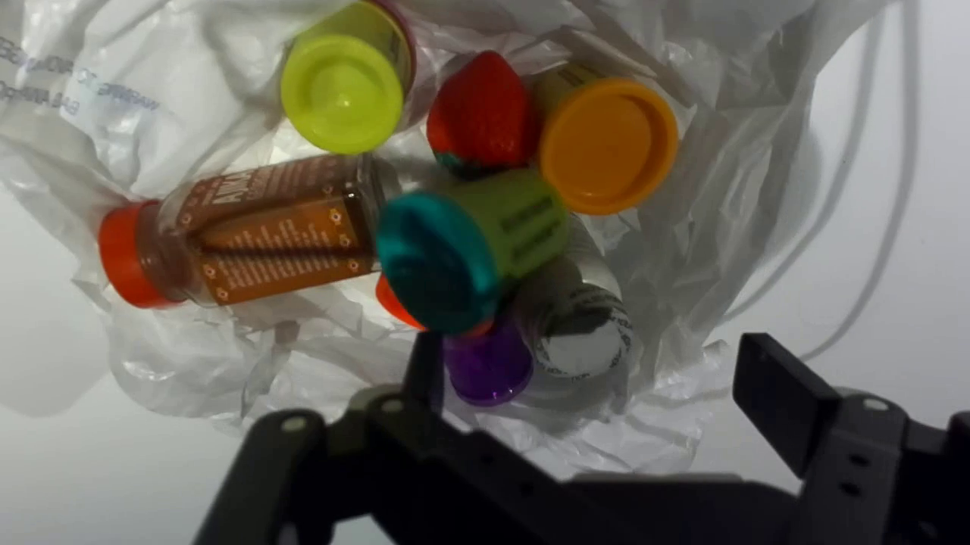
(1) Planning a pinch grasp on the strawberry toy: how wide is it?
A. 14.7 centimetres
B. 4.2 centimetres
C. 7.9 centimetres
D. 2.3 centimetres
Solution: B. 4.2 centimetres
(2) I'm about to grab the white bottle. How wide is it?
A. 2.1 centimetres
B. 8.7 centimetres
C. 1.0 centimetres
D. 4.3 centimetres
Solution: D. 4.3 centimetres
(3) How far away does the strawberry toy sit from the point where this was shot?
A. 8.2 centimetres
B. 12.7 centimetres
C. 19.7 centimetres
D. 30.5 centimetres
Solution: C. 19.7 centimetres
